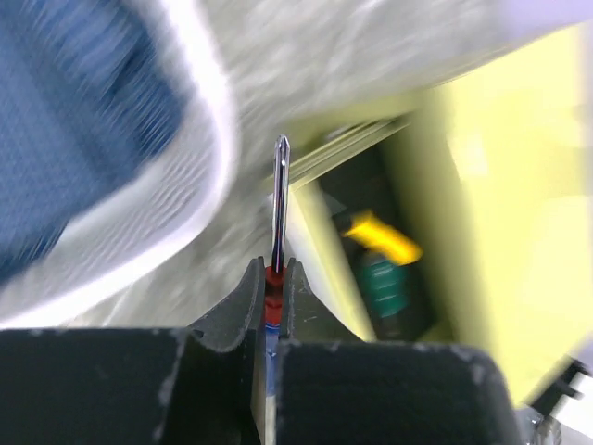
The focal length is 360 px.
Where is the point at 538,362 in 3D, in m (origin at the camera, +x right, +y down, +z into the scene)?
(0.206, 0.117, 0.303)

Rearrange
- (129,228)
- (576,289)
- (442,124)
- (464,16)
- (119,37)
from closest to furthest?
(119,37) < (442,124) < (129,228) < (576,289) < (464,16)

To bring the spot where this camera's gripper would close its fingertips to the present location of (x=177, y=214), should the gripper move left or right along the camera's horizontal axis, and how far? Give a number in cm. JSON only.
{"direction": "left", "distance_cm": 7.0}

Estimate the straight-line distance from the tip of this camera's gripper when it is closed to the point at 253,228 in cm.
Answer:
20.2

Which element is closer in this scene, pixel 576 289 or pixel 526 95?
pixel 526 95

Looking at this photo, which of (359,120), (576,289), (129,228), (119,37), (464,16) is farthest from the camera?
(464,16)

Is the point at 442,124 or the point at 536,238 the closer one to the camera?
the point at 442,124

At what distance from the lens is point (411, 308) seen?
364 millimetres

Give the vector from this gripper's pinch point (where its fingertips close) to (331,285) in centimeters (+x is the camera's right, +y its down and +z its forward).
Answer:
(2.9, 2.1, 8.3)

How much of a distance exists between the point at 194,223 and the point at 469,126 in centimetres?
17.7

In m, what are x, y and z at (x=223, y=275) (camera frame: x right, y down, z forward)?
(-0.066, 0.047, 0.334)

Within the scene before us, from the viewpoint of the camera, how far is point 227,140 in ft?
0.758

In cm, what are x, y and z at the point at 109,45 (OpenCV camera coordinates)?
(-10.3, -10.0, 20.0)

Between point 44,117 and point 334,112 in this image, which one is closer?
point 44,117

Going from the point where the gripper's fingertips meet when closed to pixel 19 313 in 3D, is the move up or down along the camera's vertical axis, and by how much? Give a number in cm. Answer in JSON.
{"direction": "down", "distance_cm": 2.7}

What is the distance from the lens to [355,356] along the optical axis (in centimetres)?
3.2

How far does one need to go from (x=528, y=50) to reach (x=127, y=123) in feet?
0.880

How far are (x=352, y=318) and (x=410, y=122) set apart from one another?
0.445ft

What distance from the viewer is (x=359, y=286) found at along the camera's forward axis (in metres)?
0.316

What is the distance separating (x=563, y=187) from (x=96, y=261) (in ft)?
1.103

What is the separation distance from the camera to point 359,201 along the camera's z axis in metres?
0.310

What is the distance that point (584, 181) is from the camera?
292 millimetres

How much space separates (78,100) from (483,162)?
0.258 meters

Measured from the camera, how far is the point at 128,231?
0.783 feet

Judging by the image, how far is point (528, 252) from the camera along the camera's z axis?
27.0 centimetres

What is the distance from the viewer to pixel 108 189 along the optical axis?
232mm

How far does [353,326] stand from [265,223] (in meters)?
0.147
